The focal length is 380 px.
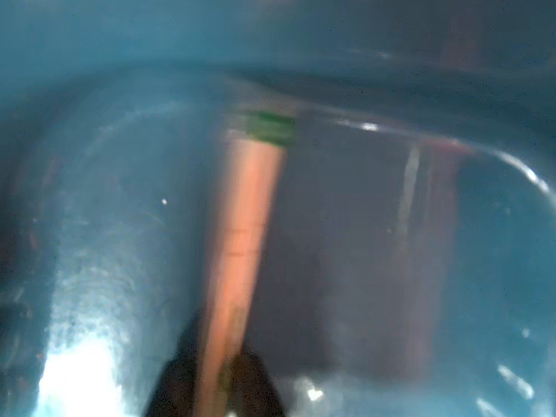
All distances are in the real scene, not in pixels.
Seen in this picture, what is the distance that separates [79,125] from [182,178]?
26 millimetres

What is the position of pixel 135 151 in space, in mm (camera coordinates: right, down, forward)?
(-34, -13, 84)

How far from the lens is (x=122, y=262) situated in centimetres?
9.1

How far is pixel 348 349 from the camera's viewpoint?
105 millimetres

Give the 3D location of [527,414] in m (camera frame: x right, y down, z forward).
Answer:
(0.061, 0.048, 0.115)

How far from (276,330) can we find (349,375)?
2.2 centimetres

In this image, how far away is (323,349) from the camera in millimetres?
104

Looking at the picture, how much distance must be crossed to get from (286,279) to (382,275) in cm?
2.4

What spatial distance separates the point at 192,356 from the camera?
3.91 inches

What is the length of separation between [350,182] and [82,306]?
0.073 meters

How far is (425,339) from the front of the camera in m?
0.108

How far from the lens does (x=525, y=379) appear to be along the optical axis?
0.371 ft

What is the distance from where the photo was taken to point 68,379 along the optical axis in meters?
0.096

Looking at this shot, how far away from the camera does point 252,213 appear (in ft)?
0.303

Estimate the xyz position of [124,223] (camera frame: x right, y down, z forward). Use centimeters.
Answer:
(-3.8, 0.3, 8.9)

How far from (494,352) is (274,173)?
7.1 cm

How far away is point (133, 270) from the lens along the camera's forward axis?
92 millimetres

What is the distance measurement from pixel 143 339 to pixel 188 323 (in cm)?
1.2
